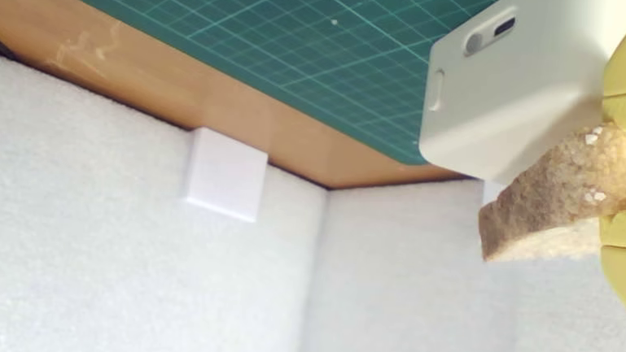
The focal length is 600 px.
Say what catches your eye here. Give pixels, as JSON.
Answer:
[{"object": "bread", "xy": [593, 184]}]

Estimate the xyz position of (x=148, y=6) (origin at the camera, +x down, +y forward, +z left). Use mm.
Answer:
(-95, 334, 92)

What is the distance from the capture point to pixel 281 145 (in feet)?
1.765

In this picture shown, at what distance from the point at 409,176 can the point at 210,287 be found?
0.204m

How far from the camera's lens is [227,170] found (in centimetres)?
54.2

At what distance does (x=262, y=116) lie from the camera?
47.7cm

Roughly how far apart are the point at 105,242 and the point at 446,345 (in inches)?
11.03

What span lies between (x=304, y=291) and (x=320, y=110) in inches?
9.03

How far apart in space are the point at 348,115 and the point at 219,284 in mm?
202

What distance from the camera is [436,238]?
1.711ft

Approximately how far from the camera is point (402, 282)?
1.739 feet

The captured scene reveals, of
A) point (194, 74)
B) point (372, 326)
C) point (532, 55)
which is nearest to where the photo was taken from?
point (532, 55)

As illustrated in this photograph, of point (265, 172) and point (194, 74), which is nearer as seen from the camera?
point (194, 74)

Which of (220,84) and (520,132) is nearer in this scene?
(520,132)

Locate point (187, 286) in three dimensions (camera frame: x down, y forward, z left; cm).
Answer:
(9.5, 51.2, 10.7)

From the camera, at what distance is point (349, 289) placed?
566mm

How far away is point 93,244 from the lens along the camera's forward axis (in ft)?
1.507

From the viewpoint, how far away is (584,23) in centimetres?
23.5
